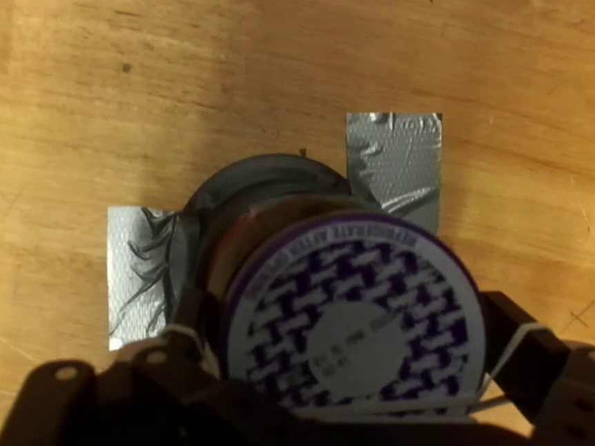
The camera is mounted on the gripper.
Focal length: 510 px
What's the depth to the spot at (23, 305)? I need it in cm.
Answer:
23.8 cm
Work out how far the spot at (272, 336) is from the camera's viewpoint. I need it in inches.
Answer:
5.3 in
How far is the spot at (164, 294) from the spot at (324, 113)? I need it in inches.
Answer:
4.7 in
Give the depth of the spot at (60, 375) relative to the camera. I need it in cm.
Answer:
10.0 cm
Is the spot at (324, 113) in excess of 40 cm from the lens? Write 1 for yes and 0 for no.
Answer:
0
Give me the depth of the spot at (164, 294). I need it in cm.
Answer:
24.9 cm
